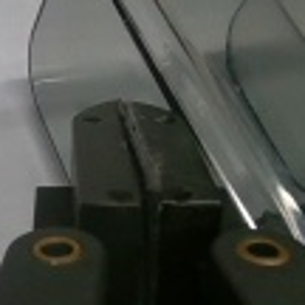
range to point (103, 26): 11.0 cm.
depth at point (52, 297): 6.0 cm.
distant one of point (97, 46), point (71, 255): Point (97, 46).
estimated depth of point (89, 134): 9.4 cm.
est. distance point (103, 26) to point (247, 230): 5.1 cm.
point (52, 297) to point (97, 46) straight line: 6.2 cm.
